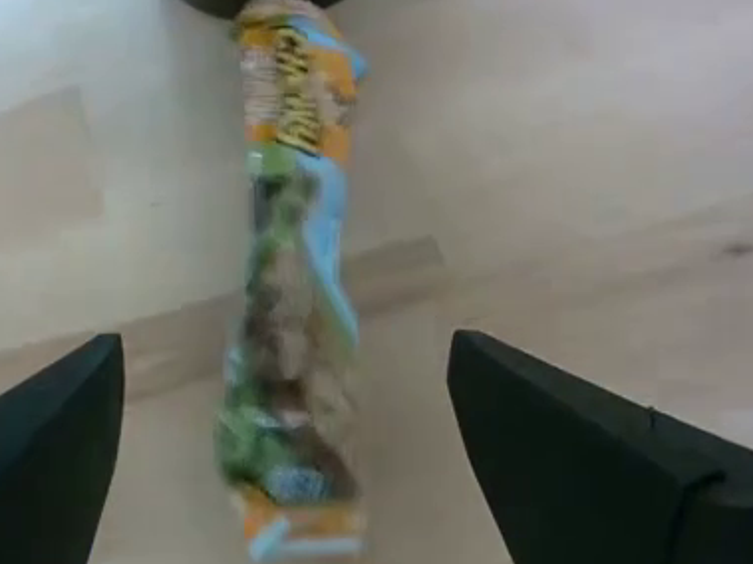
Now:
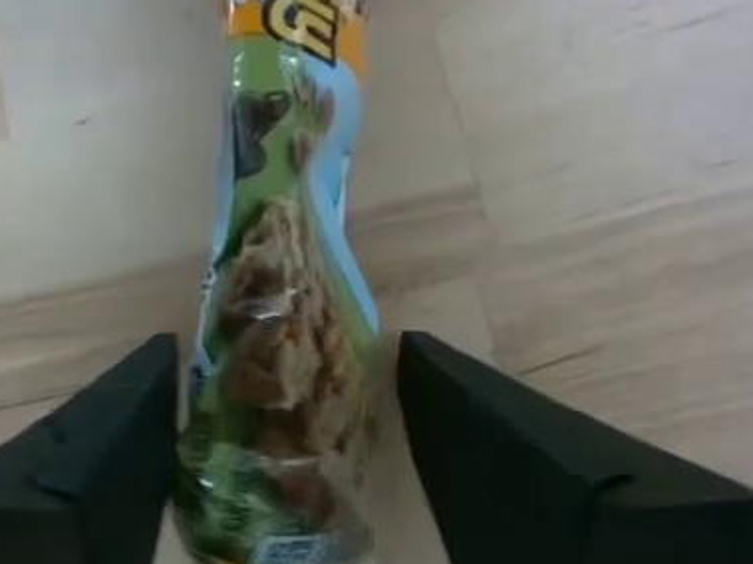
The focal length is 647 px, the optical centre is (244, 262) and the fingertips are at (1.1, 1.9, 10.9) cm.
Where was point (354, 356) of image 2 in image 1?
[338, 344]
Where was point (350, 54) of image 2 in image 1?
[334, 151]
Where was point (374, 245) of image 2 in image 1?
[361, 280]
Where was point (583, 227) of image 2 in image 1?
[511, 263]
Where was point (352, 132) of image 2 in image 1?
[339, 202]
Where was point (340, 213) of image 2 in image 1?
[332, 255]
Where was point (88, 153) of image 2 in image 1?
[160, 225]
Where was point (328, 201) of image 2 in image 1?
[320, 246]
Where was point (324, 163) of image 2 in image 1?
[316, 221]
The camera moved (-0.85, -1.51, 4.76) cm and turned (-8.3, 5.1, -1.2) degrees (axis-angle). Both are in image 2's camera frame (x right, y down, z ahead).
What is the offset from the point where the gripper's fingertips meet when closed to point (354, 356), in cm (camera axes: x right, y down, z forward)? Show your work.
In image 1: (338, 344)
Lens distortion: small
With the camera's turn undone = (338, 344) rotated by (8.3, -5.1, 1.2) degrees = (278, 251)
Disparity in y = 251 - 356 = -105 px
Pixels from centre = 251 - 262 = -11 px
Depth = (focal length * move down - pixels from centre * move ahead) / disparity = (647 * (-1.51) - (-11) * 4.76) / (-105) = (-976.97 - (-52.36)) / (-105) = -924.61 / (-105) = 8.8 cm
Right of the camera = (x - centre x) * depth / focal length = (354 - 244) * 8.8 / 647 = 1.5 cm
Down from the camera = (y - centre y) * depth / focal length = (356 - 262) * 8.8 / 647 = 1.3 cm
From the fingertips = (right, down, depth) - fingertips = (1.5, 1.3, 8.8) - (1.1, 1.9, 10.9) = (0.4, -0.6, -2.1) cm
Between the fingers? maybe
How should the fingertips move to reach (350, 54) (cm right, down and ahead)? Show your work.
In image 1: (334, 151)
Lens distortion: small
With the camera's turn undone = (334, 151) rotated by (8.3, -5.1, 1.2) degrees = (281, 54)
Disparity in x = 281 - 350 = -69 px
Pixels from centre = 281 - 244 = 37 px
Depth = (focal length * move right - pixels from centre * move ahead) / disparity = (647 * (-0.85) - 37 * 4.76) / (-69) = (-549.95 - 176.12) / (-69) = -726.07 / (-69) = 10.5 cm
Right of the camera = (x - centre x) * depth / focal length = (350 - 244) * 10.5 / 647 = 1.7 cm
Down from the camera = (y - centre y) * depth / focal length = (54 - 262) * 10.5 / 647 = -3.4 cm
From the fingertips = (right, down, depth) - fingertips = (1.7, -3.4, 10.5) - (1.1, 1.9, 10.9) = (0.6, -5.3, -0.4) cm
Between the fingers? no
